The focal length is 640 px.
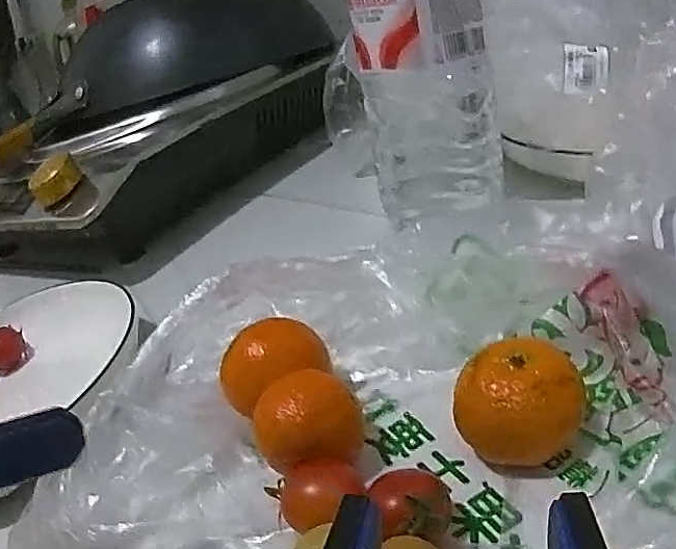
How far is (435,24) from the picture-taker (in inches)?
11.35

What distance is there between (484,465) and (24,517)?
18.8cm

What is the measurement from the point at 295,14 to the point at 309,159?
15.4 centimetres

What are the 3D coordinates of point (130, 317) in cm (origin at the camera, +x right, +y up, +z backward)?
(-10.6, -2.0, -31.3)

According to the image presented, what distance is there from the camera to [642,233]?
0.193 m

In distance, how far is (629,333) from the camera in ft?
0.700

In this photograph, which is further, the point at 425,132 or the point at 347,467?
the point at 425,132

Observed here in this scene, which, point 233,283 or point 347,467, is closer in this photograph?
point 347,467

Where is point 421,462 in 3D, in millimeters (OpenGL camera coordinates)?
(29, -68, -223)

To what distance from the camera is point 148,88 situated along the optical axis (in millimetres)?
537

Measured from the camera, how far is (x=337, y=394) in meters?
0.216

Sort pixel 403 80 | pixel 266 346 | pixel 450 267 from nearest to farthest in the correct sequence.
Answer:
pixel 266 346 < pixel 450 267 < pixel 403 80

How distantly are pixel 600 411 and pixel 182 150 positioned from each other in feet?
1.180

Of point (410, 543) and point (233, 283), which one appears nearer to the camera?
point (410, 543)

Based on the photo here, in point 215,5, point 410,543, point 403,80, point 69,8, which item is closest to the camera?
point 410,543

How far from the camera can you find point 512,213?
25.6 cm

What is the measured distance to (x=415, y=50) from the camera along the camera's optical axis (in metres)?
0.294

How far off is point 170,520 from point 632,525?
0.542 ft

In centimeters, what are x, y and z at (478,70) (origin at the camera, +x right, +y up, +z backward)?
(6.8, 10.5, -30.8)

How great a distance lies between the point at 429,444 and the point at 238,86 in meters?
0.392

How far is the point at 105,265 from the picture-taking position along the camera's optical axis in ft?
1.572

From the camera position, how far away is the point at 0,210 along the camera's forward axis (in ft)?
1.596

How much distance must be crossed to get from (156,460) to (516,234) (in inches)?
6.69
